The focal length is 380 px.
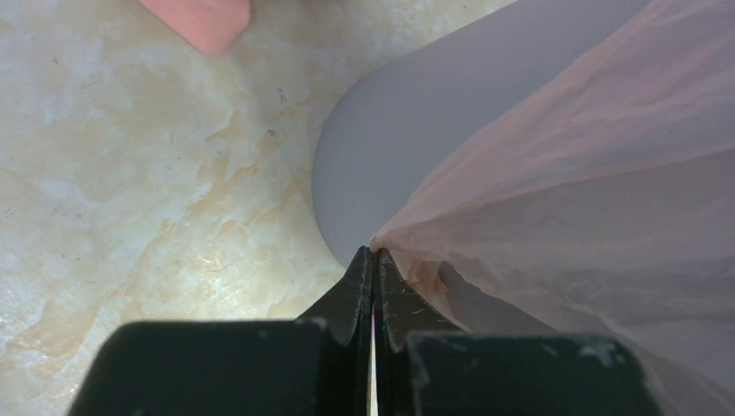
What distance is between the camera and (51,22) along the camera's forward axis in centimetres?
18.7

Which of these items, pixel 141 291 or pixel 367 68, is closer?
pixel 141 291

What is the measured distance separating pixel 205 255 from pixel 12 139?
0.11 meters

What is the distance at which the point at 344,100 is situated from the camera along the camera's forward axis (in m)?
0.27

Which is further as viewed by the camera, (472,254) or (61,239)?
(61,239)

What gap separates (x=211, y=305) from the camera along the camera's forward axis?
9.75 inches

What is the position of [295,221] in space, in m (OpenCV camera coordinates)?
(-0.056, 0.010, 0.269)

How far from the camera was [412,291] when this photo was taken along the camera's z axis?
0.10 m

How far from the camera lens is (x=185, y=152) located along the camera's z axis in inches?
8.91

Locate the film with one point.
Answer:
(588,173)

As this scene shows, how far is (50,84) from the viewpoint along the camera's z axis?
190 mm

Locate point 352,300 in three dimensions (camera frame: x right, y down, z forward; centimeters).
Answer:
(-0.5, 2.3, 9.5)

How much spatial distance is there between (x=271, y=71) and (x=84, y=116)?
0.354 ft

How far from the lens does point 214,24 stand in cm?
20.3

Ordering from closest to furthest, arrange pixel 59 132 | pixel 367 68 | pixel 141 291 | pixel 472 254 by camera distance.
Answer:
1. pixel 472 254
2. pixel 59 132
3. pixel 141 291
4. pixel 367 68

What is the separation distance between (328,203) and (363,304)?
16.6cm

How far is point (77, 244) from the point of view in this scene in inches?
8.08

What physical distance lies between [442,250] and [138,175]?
0.593 ft
